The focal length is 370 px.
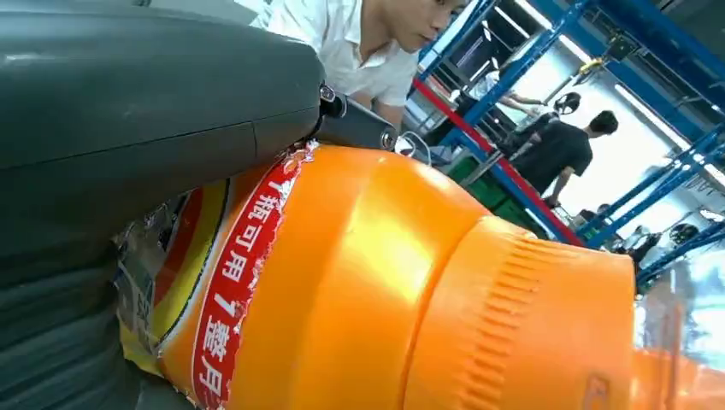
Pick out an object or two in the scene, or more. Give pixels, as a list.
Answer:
- held bottle (385,291)

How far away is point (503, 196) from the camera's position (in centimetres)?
199.7
